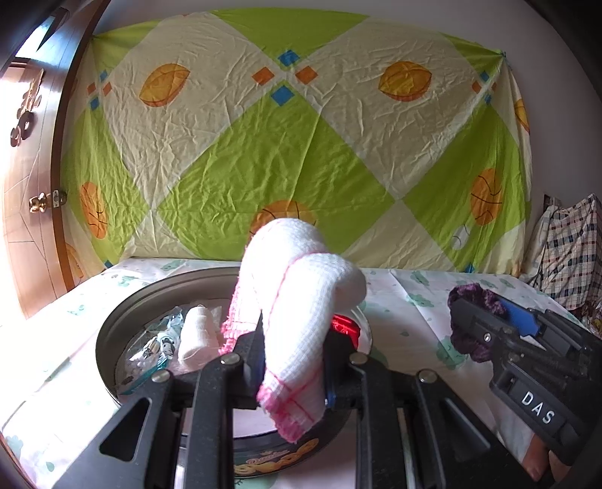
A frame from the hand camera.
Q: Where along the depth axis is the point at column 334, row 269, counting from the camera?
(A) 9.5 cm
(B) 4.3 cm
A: A
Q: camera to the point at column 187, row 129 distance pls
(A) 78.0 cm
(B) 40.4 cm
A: B
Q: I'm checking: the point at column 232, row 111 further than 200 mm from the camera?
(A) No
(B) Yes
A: B
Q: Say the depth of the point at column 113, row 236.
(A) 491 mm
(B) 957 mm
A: A
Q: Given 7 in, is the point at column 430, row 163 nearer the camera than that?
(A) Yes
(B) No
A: B
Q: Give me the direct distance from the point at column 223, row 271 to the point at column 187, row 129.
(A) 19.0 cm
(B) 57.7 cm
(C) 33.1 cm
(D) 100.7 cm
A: C
